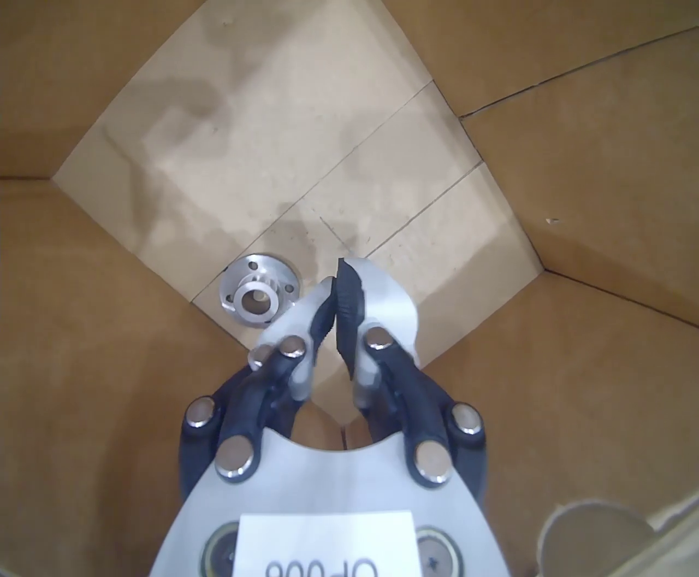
range to the metal flange at (261, 290) - 183 mm
est. distance the metal flange at (261, 290) to the surface at (523, 192) - 193 mm
camera range to the surface at (523, 192) - 171 mm
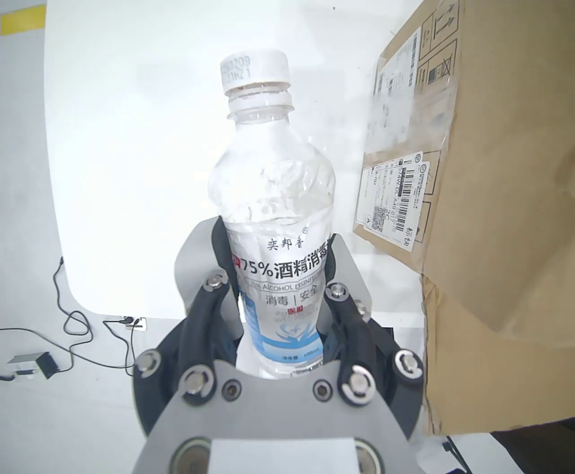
range to the surface at (233, 445) - 45 mm
est. distance the surface at (102, 279) to the surface at (180, 142) - 253 mm
camera range to the surface at (102, 279) - 337 mm
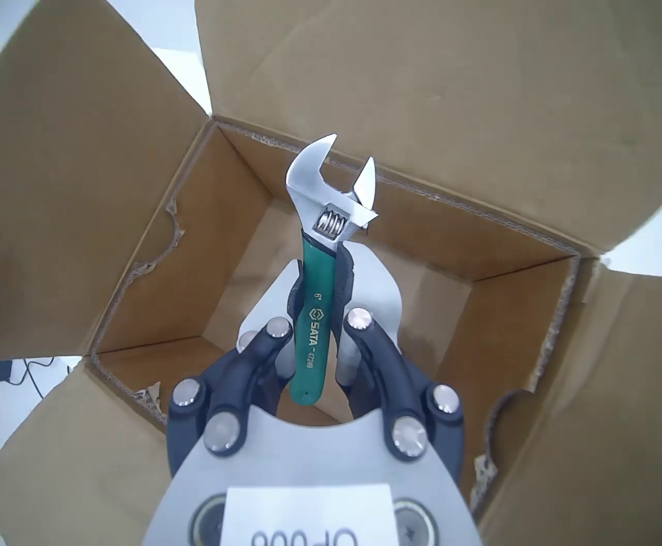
range to the adjustable wrench at (324, 247) - 123 mm
est. distance the open cardboard box at (491, 269) to the surface at (200, 155) - 288 mm
camera range to the open cardboard box at (491, 269) - 233 mm
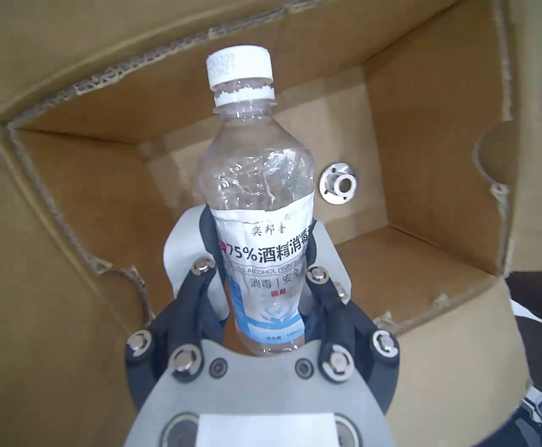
range to the surface at (268, 282) - 117 mm
est. distance the bottle at (253, 177) to the surface at (268, 282) - 60 mm
camera range to the surface at (412, 203) - 258 mm
